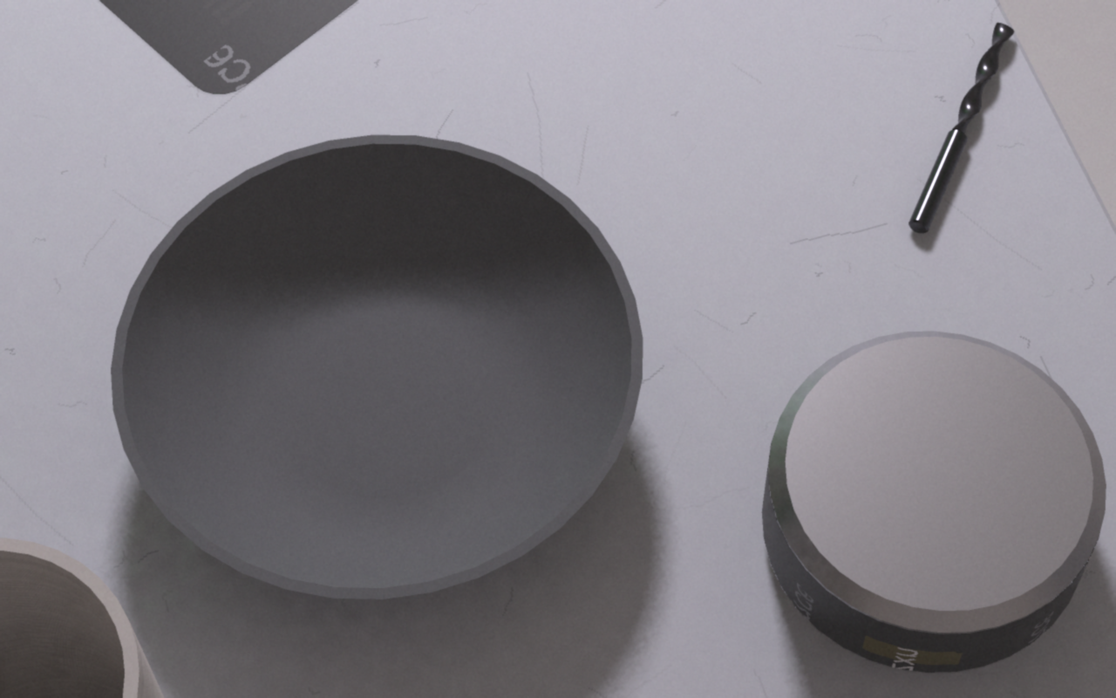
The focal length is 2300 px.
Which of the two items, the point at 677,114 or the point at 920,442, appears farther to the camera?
the point at 677,114

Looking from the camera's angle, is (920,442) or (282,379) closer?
(920,442)

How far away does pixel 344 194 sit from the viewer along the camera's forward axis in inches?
25.19

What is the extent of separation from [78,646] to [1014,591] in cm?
22.5

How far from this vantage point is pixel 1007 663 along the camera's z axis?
1.932ft

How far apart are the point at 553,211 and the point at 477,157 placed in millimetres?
26

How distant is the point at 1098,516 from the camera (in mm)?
573

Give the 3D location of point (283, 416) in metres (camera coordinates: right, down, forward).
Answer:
(-0.074, 0.018, 0.623)

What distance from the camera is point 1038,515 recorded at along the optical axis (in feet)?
1.872

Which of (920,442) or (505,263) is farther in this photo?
(505,263)

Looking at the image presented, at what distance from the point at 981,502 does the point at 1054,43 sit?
3.179 ft

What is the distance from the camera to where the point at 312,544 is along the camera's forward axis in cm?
59.8

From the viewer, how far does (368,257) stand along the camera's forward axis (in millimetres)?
643

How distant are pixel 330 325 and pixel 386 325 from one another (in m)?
0.015

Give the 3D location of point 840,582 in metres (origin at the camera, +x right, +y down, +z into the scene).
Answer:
(0.069, 0.057, 0.564)

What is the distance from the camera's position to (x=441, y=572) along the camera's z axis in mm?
581

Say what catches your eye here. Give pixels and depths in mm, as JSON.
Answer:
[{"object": "can", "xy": [931, 501], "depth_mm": 573}]

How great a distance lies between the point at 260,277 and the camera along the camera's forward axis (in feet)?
2.087
